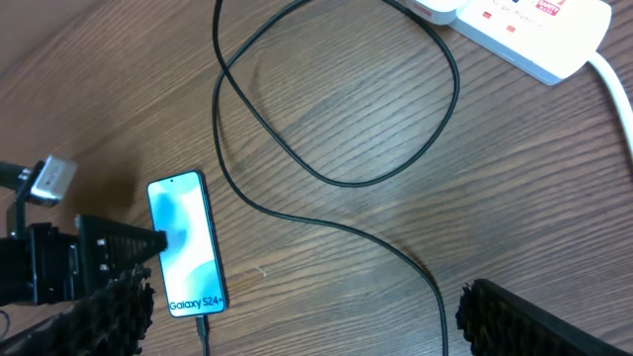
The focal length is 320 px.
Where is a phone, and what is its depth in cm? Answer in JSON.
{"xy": [176, 193], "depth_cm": 36.1}
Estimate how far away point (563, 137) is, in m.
0.269
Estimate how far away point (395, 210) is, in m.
0.306
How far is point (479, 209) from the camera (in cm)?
28.6
